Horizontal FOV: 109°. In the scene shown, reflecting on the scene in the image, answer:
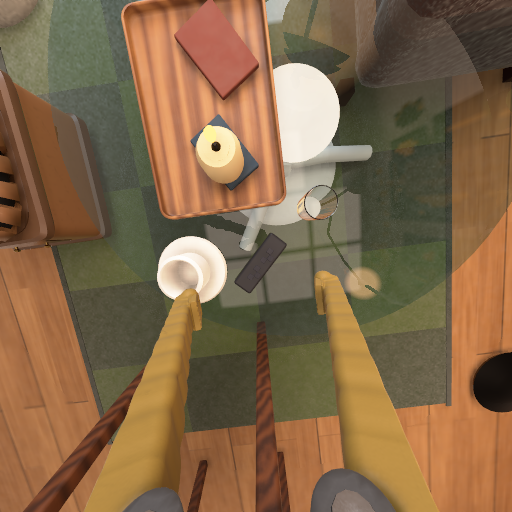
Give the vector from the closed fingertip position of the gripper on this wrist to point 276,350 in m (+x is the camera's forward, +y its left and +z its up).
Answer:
(0.839, -0.119, -0.508)

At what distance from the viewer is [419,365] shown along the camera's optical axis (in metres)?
1.074

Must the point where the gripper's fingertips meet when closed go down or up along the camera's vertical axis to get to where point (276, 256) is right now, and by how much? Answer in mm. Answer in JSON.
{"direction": "up", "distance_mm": 48}

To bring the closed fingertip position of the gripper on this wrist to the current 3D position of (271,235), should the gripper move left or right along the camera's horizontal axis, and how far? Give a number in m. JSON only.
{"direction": "right", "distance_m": 0.041}

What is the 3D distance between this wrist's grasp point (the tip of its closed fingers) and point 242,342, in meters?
0.955

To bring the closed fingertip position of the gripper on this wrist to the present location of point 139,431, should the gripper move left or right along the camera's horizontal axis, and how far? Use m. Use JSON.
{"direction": "left", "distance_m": 0.043}

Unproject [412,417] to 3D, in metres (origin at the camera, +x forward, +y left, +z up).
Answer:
(1.133, -0.979, -1.010)

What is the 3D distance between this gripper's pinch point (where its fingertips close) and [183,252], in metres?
0.353

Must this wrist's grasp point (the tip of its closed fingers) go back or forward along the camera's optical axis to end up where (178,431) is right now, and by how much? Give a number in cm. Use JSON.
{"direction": "back", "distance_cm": 14.9}

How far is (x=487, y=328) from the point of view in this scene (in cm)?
105.3

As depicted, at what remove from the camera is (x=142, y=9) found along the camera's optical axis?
1.414 feet

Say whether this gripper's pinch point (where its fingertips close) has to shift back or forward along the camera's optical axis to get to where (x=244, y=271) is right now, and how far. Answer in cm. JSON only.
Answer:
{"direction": "forward", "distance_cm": 28.1}

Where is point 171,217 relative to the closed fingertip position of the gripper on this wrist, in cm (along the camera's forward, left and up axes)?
(25.6, 22.7, 15.2)

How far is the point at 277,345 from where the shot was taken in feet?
3.490

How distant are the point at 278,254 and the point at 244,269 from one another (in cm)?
10.4

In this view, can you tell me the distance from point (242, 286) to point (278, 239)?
0.167 m

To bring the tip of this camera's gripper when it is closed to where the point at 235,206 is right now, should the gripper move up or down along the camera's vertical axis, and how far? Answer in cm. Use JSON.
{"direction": "up", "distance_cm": 18.5}

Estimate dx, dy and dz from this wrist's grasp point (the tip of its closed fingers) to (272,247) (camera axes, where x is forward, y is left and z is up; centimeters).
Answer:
(27.1, -4.4, 7.2)

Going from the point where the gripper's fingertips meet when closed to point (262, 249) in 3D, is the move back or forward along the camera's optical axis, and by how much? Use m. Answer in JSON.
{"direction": "forward", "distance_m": 0.272}

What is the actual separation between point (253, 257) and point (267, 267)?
0.048 metres
